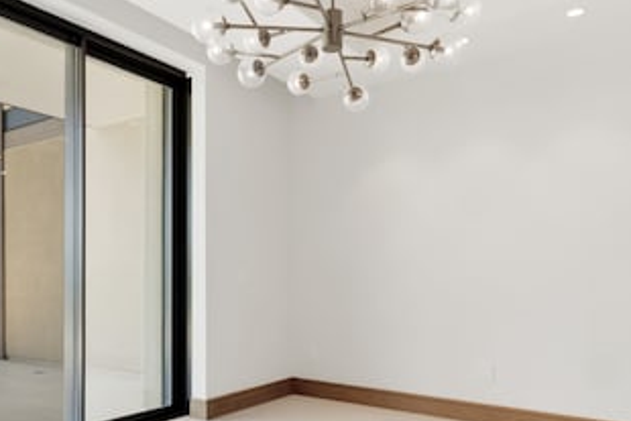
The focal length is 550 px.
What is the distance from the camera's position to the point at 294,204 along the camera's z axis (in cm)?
549

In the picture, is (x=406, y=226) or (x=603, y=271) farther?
(x=406, y=226)

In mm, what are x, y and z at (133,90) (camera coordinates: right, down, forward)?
(-1440, -914, 4357)

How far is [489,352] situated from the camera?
173 inches

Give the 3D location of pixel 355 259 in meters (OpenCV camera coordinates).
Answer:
(0.34, 0.47, 5.08)

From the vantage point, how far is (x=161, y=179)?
14.8ft

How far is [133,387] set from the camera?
4.08 meters

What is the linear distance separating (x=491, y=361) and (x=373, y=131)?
2.20 metres

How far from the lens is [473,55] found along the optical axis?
4.62 metres

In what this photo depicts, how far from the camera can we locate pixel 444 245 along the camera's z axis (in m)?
4.68

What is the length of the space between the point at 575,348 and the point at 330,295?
2026 millimetres

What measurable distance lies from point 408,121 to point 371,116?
0.35 metres

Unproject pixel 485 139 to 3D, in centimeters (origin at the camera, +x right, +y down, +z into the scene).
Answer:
(129, -51, 462)

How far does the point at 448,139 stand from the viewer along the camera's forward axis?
15.7ft

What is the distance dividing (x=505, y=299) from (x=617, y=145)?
129 centimetres

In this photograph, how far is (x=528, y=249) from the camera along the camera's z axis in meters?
4.36

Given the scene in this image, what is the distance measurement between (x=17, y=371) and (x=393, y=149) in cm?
361

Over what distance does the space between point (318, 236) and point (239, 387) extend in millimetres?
1607

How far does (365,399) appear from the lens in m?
4.85

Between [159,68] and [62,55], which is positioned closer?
[62,55]

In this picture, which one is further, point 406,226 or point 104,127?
point 406,226
